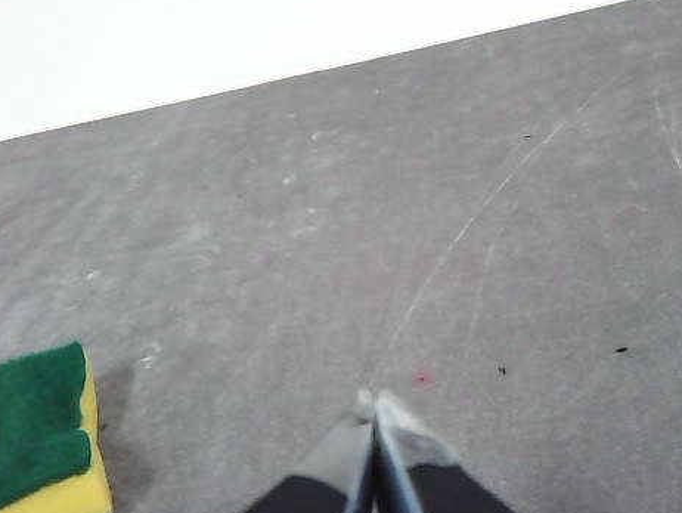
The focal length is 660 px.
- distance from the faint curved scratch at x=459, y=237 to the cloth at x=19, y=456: 256 mm
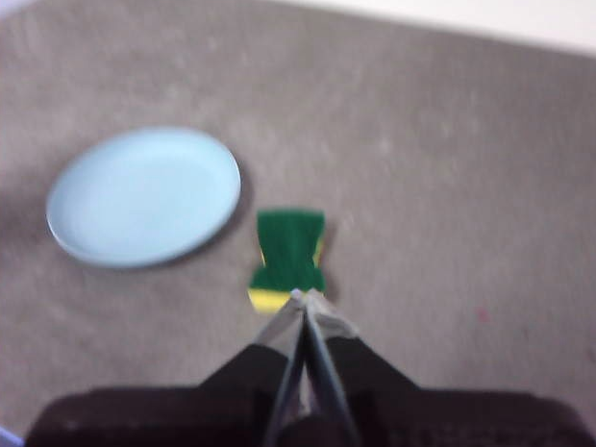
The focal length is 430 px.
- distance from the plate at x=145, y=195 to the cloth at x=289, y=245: 187 mm
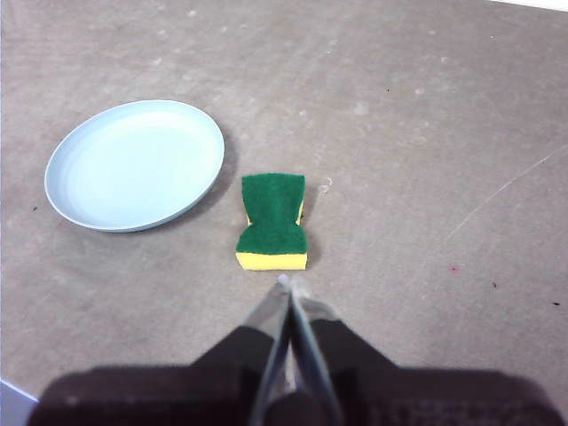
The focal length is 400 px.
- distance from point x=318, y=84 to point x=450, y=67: 190 mm
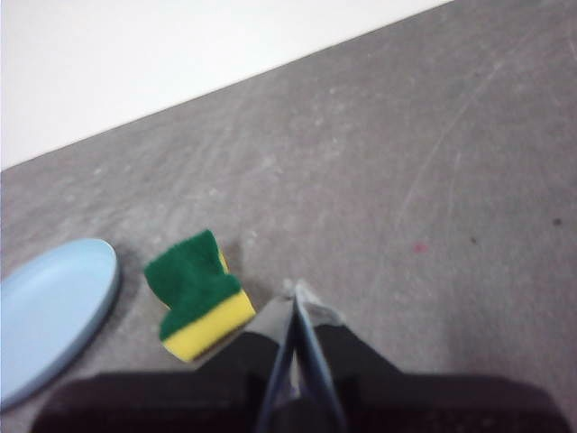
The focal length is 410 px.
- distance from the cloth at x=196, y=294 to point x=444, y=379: 267 mm
